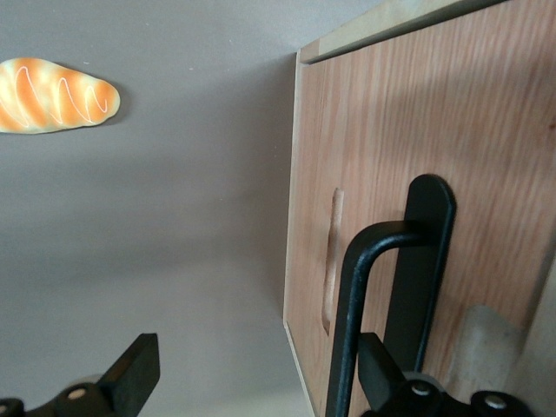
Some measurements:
Should the end effector go left or right so it's aligned with the black bar handle near (356, 294)?
Options: left | right
right
Say whether I should move up or down, in my camera's view, to point at the black bar handle near (356, 294).
Options: down | up
up
What depth would a depth sensor at the camera report for the black bar handle near (356, 294)?
Options: 11.8 in | 5.7 in | 2.8 in | 24.4 in
5.7 in
